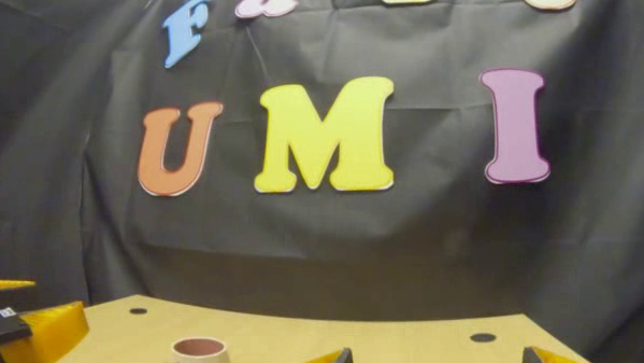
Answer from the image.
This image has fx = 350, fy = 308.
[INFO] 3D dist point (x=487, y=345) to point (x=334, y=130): 62.9 centimeters.
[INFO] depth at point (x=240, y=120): 91.5 centimeters.
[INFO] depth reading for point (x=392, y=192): 75.3 centimeters.
